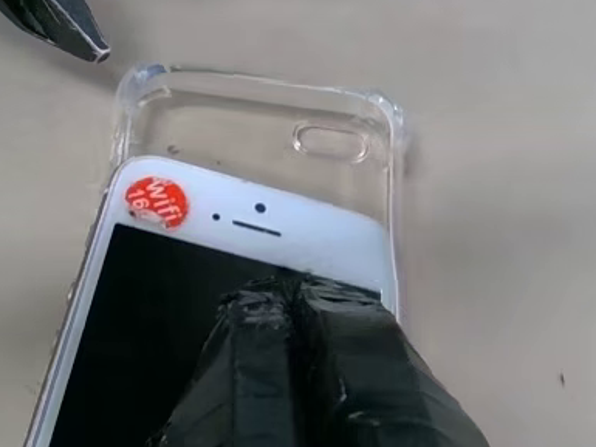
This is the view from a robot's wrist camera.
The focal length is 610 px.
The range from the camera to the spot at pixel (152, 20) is 13.8 centimeters.
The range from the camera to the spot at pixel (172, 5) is 14.0 centimeters.
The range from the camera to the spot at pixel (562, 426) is 11.6 centimeters.
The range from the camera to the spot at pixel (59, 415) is 9.9 centimeters.
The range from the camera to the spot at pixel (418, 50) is 14.7 centimeters.
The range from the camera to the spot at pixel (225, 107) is 13.6 centimeters.
